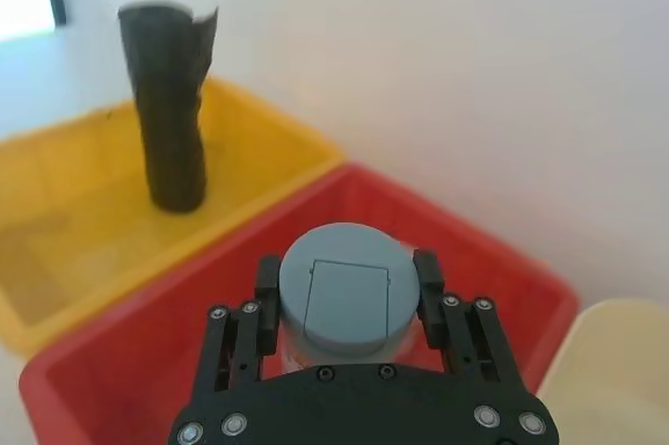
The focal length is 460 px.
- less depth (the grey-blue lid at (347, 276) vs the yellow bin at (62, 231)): The grey-blue lid.
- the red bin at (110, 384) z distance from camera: 23.6 centimetres.
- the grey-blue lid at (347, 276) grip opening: 4.5 centimetres.
